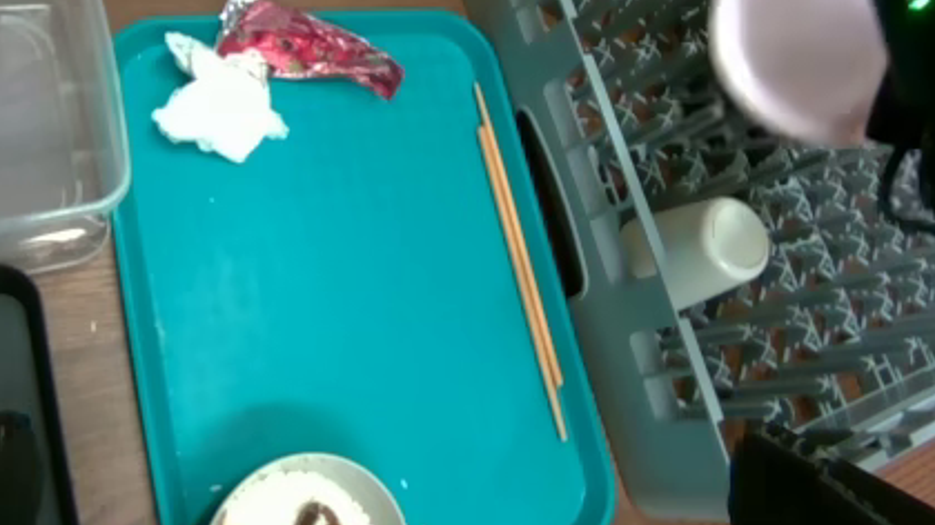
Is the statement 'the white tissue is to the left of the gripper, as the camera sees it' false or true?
True.
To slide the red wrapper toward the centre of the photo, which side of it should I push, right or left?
Left.
